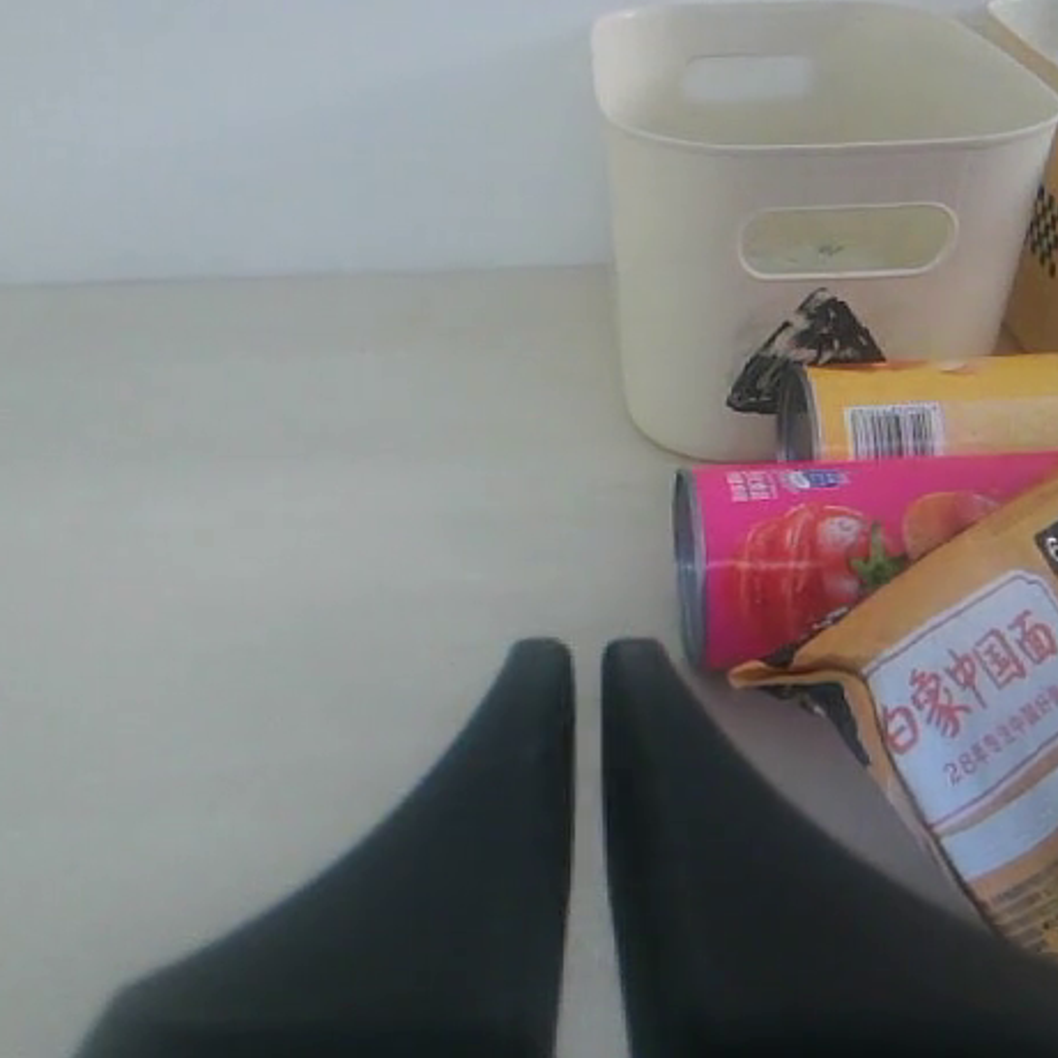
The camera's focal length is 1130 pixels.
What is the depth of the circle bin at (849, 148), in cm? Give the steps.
True size ≈ 16.1 cm
Edges: (614, 241), (1031, 203)
Size in pixels = √((1031 − 614)² + (241 − 203)²) = 419 px
Distance from the camera = focal length × true size / size in pixels = 1130 × 16.1 / 419 = 43.4 cm
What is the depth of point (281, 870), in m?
0.330
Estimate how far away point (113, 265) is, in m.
0.701
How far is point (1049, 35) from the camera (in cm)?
60.7
